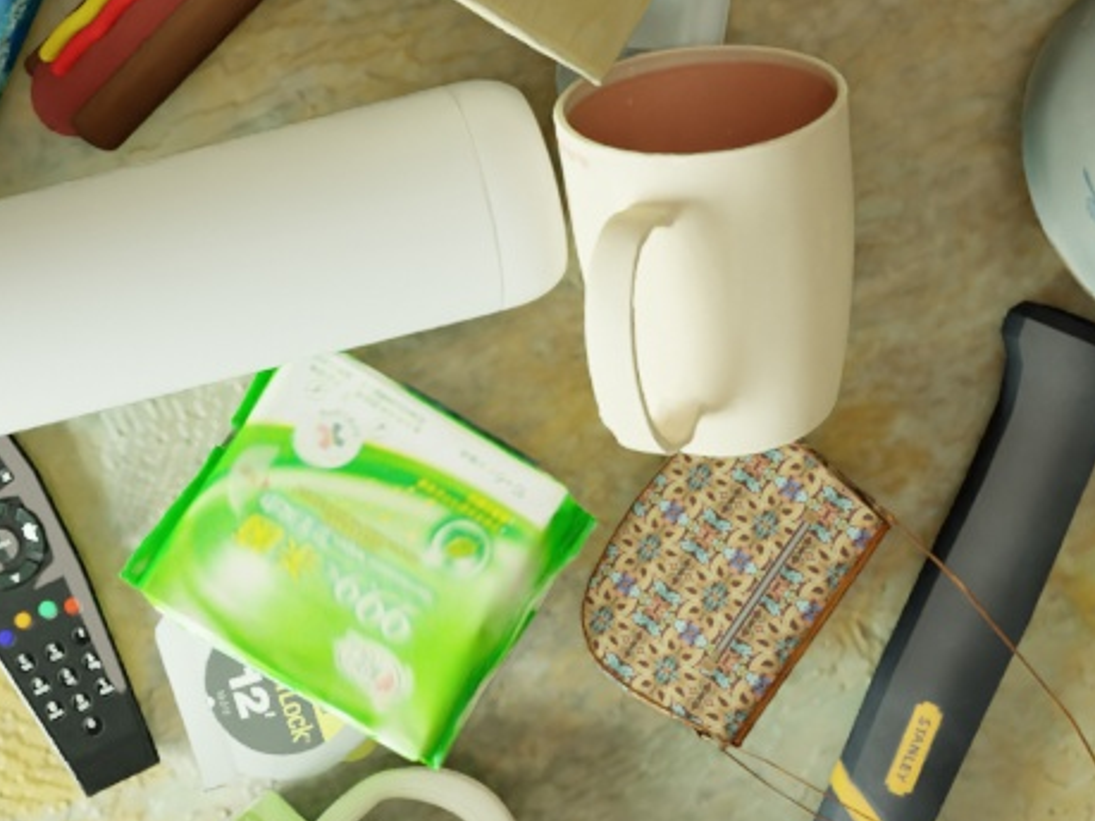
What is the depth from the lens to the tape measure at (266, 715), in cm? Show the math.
Edge pixels: (156, 627), (365, 754)
Real size across the line of sight ≈ 7.6 cm
Apparent size = √((365 - 156)² + (754 - 627)²) = 245 px
Focal length ≈ 2190 px
Distance from the camera = focal length · real size / apparent size = 2190 · 7.6 / 245 = 67.9 cm
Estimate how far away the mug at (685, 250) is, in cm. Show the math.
Edge pixels: (703, 47), (703, 457)
Real size across the line of sight ≈ 11.8 cm
Apparent size = 457 - 47 = 410 px
Distance from the camera = focal length · real size / apparent size = 2190 · 11.8 / 410 = 63.0 cm
